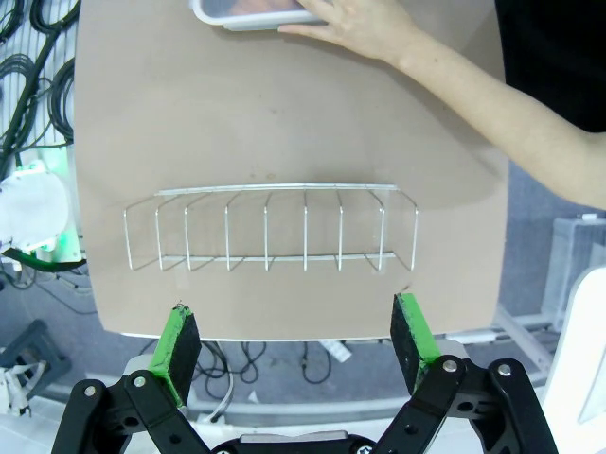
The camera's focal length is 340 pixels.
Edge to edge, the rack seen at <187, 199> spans 107 millimeters.
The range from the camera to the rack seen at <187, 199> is 417 millimeters.
